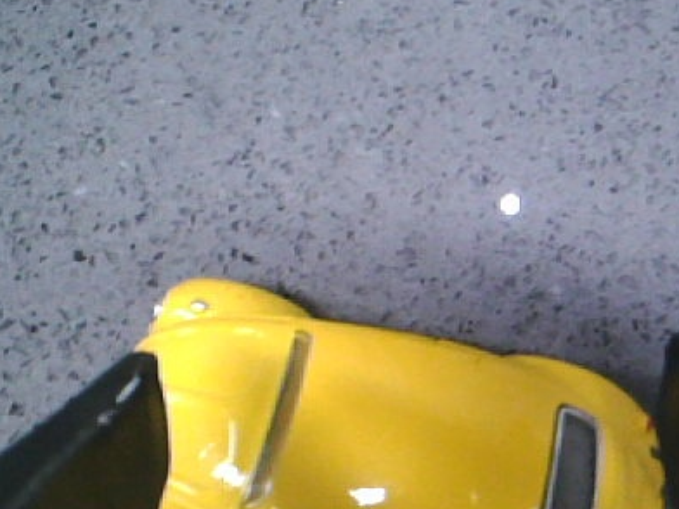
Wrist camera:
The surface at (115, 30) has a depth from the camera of 22 centimeters.
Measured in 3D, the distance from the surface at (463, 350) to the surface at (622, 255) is 6 centimeters.
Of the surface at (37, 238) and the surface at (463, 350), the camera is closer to the surface at (463, 350).
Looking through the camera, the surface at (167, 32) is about 21 centimeters away.
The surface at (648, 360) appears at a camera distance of 18 centimeters.
